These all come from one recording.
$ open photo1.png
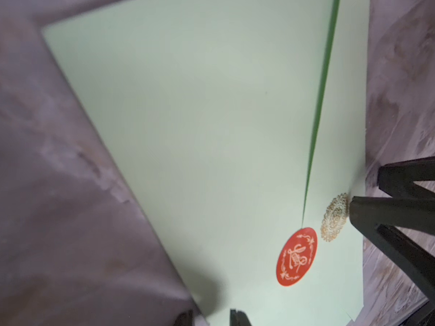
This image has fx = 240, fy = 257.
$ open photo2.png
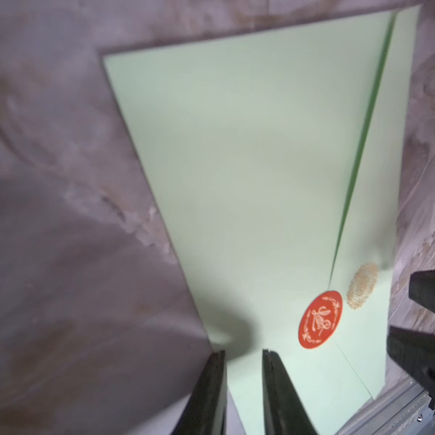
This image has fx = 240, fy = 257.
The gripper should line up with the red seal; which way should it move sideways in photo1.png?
right
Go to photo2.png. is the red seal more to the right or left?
right
